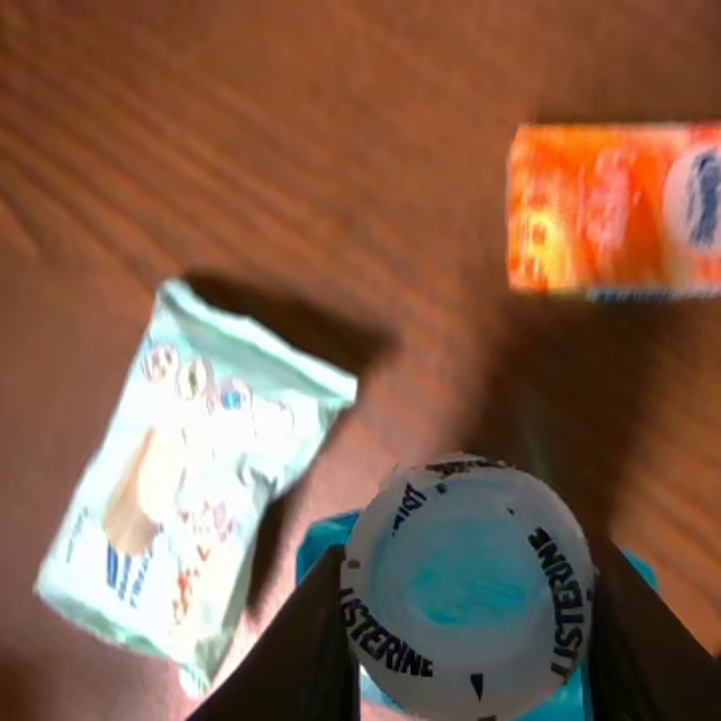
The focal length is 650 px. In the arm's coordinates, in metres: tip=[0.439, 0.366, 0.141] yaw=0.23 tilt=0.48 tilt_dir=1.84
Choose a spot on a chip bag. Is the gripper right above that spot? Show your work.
Chip bag: pixel (231, 401)
Going straight down, the gripper lands at: (449, 596)
Offset right in the image ≈ -0.074 m
Offset up in the image ≈ 0.026 m
Image right, in the arm's axes = (cos(yaw), sin(yaw)) = (cos(0.23), sin(0.23)) = (0.974, 0.228)
Image up, in the arm's axes = (-sin(yaw), cos(yaw)) = (-0.228, 0.974)
Move = offset right × image right + offset up × image up = -0.074 × (0.974, 0.228) + 0.026 × (-0.228, 0.974) = (-0.078, 0.008) m
Target = tip + move = (0.439, 0.366) + (-0.078, 0.008) = (0.361, 0.374) m
Length of the move = √((-0.078)² + 0.008²) = 0.078 m
Lined up (within 0.02 m)? 0.078 ≥ 0.02, so no
